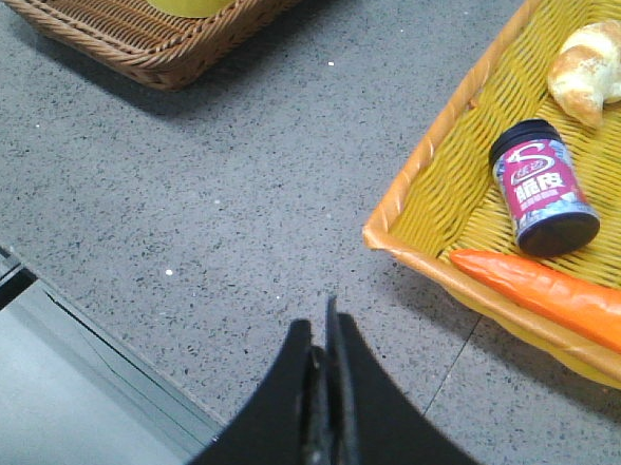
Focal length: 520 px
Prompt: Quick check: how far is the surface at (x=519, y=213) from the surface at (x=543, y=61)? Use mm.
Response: 168

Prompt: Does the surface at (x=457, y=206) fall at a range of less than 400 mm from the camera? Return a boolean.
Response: true

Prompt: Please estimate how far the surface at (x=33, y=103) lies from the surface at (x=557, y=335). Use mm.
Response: 417

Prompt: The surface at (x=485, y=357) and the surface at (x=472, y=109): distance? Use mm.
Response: 164

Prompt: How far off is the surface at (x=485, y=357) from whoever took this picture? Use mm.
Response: 307

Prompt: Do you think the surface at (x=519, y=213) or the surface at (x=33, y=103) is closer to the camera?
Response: surface at (x=519, y=213)

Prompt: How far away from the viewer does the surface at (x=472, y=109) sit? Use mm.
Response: 352

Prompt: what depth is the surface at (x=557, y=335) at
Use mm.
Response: 242

